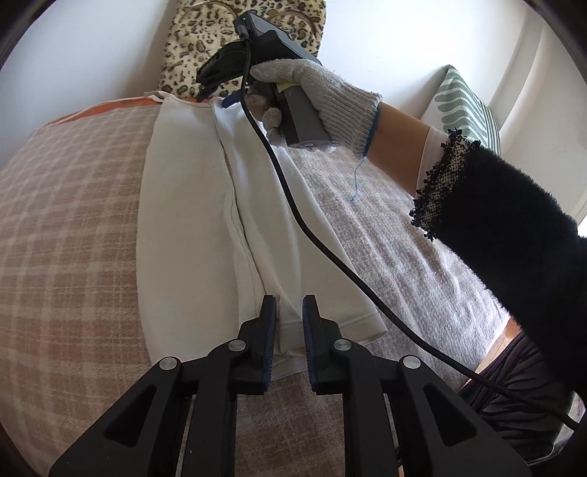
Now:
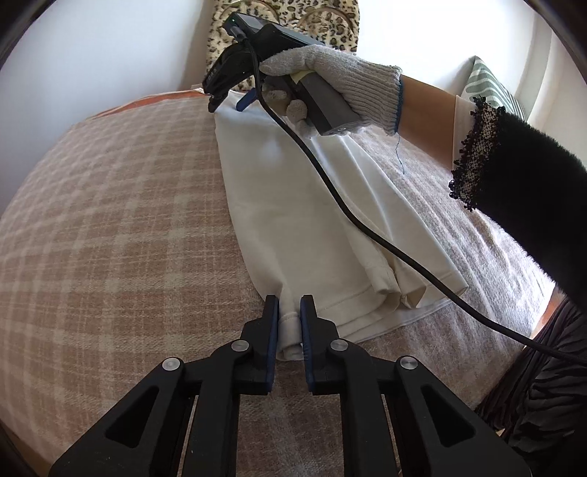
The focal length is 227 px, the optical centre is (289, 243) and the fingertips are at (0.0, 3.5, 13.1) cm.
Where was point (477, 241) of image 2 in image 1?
[419, 267]
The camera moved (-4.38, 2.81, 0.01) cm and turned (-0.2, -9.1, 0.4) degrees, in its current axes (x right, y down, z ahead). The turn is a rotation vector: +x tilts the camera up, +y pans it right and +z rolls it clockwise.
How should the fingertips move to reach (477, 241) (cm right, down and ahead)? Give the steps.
In image 1: (419, 267)
Lens distortion: too large to triangulate
Estimated depth: about 20.4 cm
Right of the camera: about 22.7 cm
Down from the camera: about -0.2 cm
From the fingertips = (right, down, depth) - fingertips = (22.7, -0.2, 20.4) - (0.0, 3.5, 13.1) = (22.7, -3.7, 7.3) cm
Between the fingers? no
